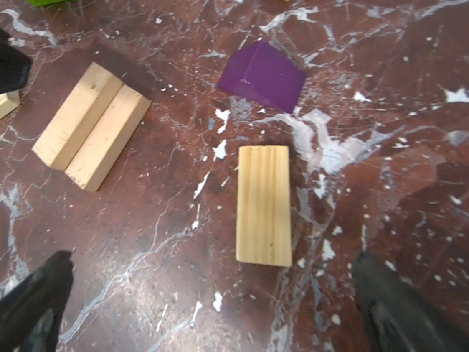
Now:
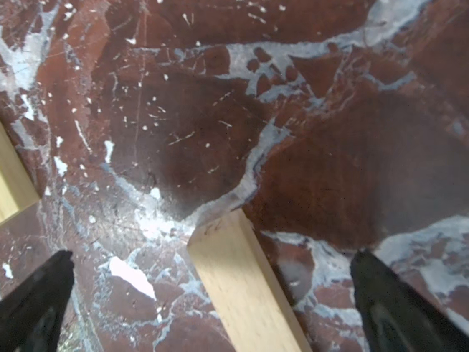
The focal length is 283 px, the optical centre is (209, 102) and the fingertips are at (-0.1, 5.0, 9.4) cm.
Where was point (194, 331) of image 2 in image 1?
out of view
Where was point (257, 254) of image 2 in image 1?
out of view
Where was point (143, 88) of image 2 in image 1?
[451, 244]
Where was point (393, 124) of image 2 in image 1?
out of view
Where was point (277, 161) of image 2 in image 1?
out of view
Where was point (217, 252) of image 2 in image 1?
out of view
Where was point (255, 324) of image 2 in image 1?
out of view
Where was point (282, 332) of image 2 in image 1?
out of view
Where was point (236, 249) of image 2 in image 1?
out of view
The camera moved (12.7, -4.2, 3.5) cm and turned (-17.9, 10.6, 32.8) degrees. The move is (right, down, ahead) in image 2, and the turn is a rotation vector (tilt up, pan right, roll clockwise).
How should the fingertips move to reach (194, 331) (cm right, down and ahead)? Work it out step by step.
In image 1: out of view, so can't triangulate
Depth by eye ≈ 13.4 cm
Right of the camera ≈ -0.7 cm
Down from the camera ≈ 10.2 cm
Offset = (right, down, depth) - fingertips = (-0.7, 10.2, 13.4) - (-0.1, 5.0, 9.4) = (-0.6, 5.2, 4.0) cm
Between the fingers? no
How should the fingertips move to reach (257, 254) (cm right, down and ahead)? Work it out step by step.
In image 1: out of view, so can't triangulate
Depth by eye ≈ 11.2 cm
Right of the camera ≈ 1.9 cm
Down from the camera ≈ 5.6 cm
Offset = (right, down, depth) - fingertips = (1.9, 5.6, 11.2) - (-0.1, 5.0, 9.4) = (2.0, 0.6, 1.8) cm
Between the fingers? maybe
